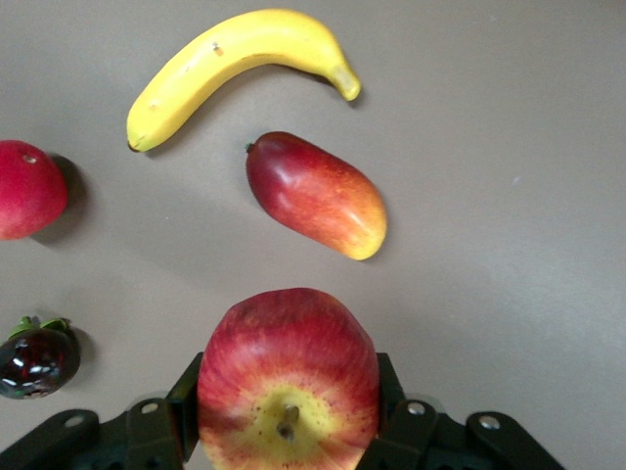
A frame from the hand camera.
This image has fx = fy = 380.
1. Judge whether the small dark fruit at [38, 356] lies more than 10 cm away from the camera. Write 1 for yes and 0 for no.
1
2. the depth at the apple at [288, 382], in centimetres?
approx. 11.6 cm
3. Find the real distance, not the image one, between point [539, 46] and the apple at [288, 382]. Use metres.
approx. 0.323 m
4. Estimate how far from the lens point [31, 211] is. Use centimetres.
approx. 29.0 cm
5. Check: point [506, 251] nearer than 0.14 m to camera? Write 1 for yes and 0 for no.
0
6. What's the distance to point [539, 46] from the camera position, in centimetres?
approx. 29.5 cm
